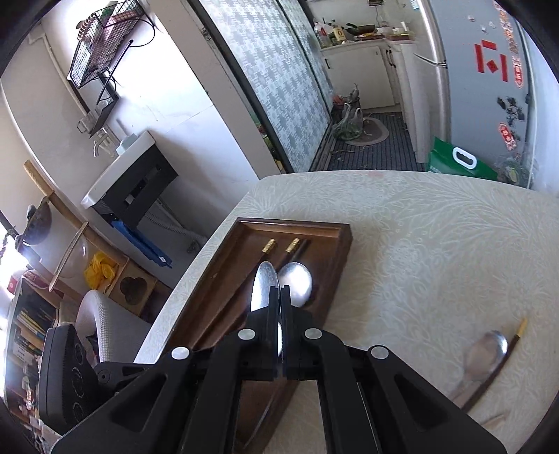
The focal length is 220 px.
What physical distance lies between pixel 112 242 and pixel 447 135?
1578mm

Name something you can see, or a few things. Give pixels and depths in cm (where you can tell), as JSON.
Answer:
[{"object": "small spoon", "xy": [486, 349]}, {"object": "tray", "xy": [325, 230], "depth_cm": 25.3}]

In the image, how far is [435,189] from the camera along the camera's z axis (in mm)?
243

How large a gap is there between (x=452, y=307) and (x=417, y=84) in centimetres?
105.7

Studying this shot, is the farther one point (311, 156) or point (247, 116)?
point (311, 156)

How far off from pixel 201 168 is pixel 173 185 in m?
0.284

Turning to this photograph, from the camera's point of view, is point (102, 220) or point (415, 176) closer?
point (415, 176)

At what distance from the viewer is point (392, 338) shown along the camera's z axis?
0.165 metres

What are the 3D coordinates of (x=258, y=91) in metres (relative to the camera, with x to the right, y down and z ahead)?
(-0.086, -0.596, 0.740)

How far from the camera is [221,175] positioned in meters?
0.768

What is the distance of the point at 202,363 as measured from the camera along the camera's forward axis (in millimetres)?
69

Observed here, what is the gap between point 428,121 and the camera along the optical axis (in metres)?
0.764

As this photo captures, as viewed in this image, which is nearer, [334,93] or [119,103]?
[119,103]

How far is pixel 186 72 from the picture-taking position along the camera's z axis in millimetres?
432

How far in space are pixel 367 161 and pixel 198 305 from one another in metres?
1.303

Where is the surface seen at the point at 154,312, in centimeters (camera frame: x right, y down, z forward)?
(-74.2, 46.0, 106.7)

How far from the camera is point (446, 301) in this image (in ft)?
0.518

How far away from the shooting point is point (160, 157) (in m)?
0.771
